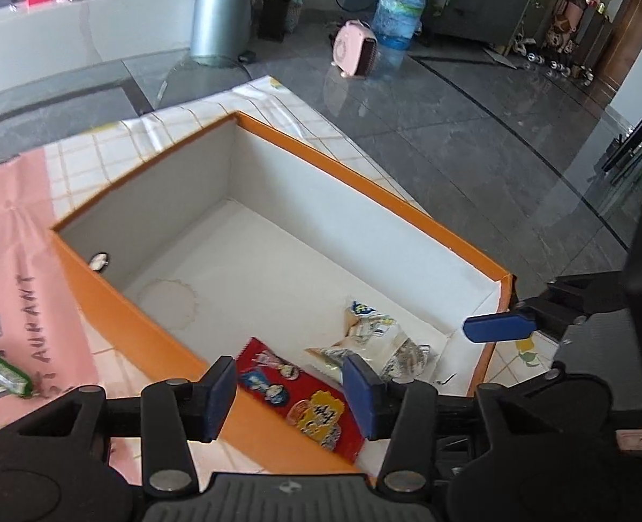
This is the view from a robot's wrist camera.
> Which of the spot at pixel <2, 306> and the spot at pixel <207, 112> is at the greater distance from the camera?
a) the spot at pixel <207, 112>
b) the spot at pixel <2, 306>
a
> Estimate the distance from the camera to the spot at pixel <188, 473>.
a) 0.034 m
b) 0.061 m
b
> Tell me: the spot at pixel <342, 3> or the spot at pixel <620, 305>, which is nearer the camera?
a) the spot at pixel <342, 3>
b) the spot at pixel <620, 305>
b
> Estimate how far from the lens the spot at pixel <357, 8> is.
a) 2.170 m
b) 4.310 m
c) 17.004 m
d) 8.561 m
a
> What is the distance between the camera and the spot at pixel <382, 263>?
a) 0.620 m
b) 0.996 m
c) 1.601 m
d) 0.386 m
d
